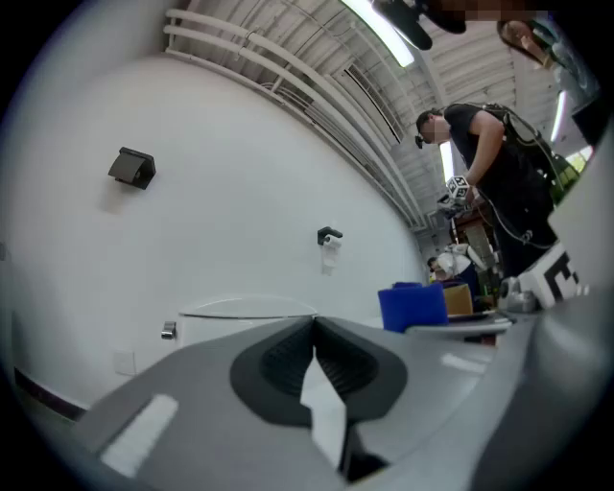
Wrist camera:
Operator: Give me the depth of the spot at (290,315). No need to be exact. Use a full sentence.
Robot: Measured from the camera, the spot at (290,315) is 36 cm away.
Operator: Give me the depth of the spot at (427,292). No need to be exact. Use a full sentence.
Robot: Measured from the camera, the spot at (427,292) is 13 cm away.
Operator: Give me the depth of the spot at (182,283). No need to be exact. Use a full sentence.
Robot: Measured from the camera, the spot at (182,283) is 43 cm away.
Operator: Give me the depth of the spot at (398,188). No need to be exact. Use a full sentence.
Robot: Measured from the camera, the spot at (398,188) is 233 cm away.
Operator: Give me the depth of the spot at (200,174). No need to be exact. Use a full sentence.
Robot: Measured from the camera, the spot at (200,174) is 56 cm away.
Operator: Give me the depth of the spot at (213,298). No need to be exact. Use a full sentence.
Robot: Measured from the camera, the spot at (213,298) is 48 cm away.
